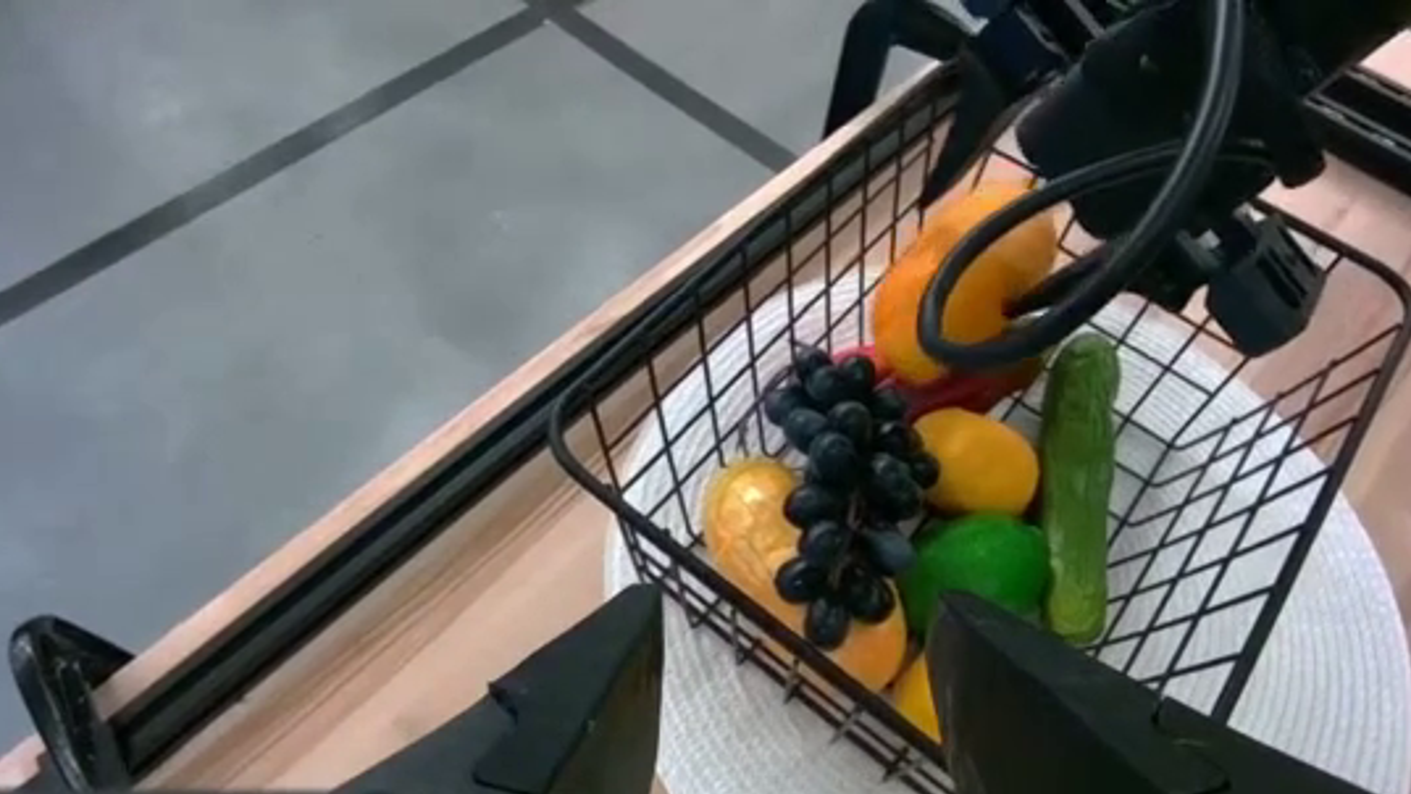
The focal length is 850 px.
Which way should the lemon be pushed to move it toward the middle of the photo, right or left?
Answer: left
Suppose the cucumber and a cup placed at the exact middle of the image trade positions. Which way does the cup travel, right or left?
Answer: right
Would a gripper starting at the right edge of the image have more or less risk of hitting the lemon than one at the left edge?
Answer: more
